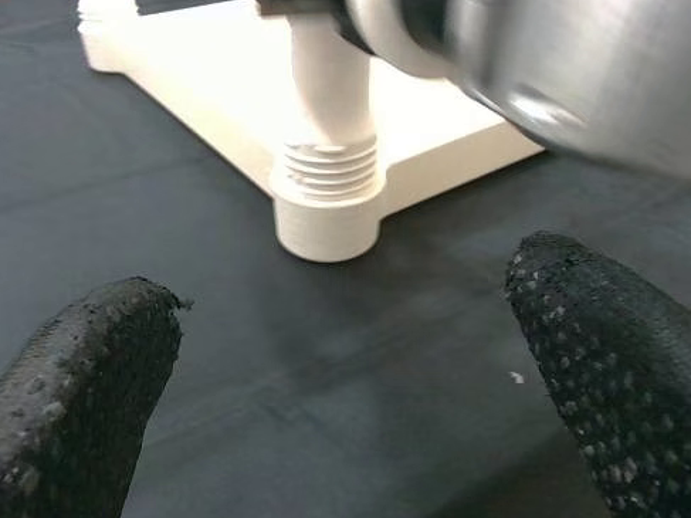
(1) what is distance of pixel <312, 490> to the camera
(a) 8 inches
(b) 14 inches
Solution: a
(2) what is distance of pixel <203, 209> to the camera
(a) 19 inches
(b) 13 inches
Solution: b
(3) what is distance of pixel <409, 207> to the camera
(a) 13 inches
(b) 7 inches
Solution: a
